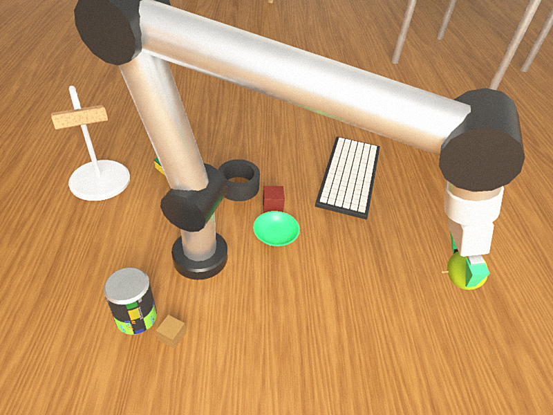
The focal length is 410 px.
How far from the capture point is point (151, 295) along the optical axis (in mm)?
717

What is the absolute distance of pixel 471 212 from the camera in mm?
530

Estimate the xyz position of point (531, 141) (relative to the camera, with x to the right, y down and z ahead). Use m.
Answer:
(0.808, -0.209, 1.300)

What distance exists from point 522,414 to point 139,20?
0.85m

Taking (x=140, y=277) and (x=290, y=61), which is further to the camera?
(x=140, y=277)

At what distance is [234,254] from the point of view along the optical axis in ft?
2.92

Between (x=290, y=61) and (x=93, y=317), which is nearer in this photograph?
(x=290, y=61)

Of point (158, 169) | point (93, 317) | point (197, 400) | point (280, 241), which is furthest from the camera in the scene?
point (158, 169)

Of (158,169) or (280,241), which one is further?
(158,169)

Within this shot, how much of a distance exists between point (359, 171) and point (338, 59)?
69.9 cm

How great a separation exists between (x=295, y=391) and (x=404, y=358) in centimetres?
21.2

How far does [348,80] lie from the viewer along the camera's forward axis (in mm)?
484

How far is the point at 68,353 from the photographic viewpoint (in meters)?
0.71

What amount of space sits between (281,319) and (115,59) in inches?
20.80

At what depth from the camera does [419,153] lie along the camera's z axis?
3.957ft

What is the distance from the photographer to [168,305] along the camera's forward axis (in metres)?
0.79

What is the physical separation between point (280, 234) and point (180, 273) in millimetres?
240

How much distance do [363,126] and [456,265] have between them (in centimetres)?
28.2

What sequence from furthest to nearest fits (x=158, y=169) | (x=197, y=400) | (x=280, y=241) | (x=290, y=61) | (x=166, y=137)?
(x=158, y=169)
(x=280, y=241)
(x=197, y=400)
(x=166, y=137)
(x=290, y=61)

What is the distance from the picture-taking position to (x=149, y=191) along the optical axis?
100.9cm

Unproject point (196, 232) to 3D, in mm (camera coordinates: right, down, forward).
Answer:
(-149, 46, 767)

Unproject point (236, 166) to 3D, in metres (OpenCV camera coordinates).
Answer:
(-0.103, -0.104, 1.043)

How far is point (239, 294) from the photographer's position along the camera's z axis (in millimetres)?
822
